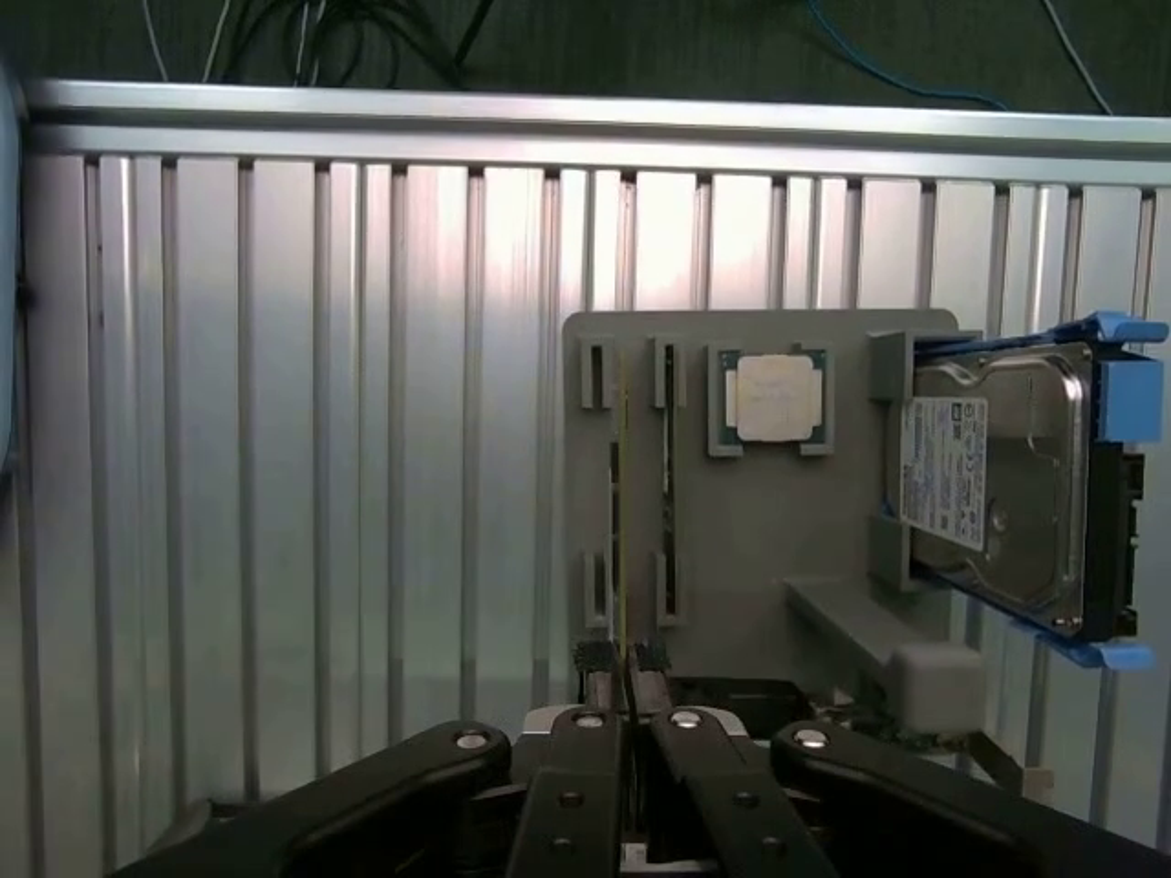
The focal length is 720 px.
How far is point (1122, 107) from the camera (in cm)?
122.7
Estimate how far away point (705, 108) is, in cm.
37.1
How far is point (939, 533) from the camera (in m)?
0.32
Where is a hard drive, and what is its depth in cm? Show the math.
Location: (1018, 498)
Endpoints: (1020, 346), (1020, 617)
Apparent span = 617 − 346 = 271 px
True span ≈ 10.1 cm
Distance = focal length × true span / apparent span = 720 × 10.1 / 271 = 26.8 cm
